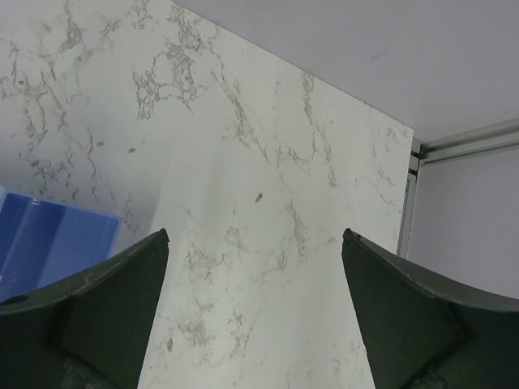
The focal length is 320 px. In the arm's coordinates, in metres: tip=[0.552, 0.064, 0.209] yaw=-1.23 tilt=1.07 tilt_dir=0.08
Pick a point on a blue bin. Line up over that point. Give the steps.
Blue bin: pixel (51, 239)
Spot straight below the gripper: (175, 241)
Gap right in the picture ≈ -0.106 m
Gap up in the picture ≈ 0.001 m
Picture right, in the arm's axes = (cos(yaw), sin(yaw)) = (cos(-1.23), sin(-1.23)) = (0.334, -0.942)
Picture up, in the arm's axes = (-sin(yaw), cos(yaw)) = (0.942, 0.334)
Move = gap right · picture right + gap up · picture up = -0.106 · (0.334, -0.942) + 0.001 · (0.942, 0.334) = (-0.034, 0.100) m
Target = tip + move = (0.552, 0.064) + (-0.034, 0.100) = (0.518, 0.164) m
Distance to move = √((-0.034)² + 0.100²) = 0.106 m
Already lined up (within 0.02 m)? 0.106 ≥ 0.02, so no
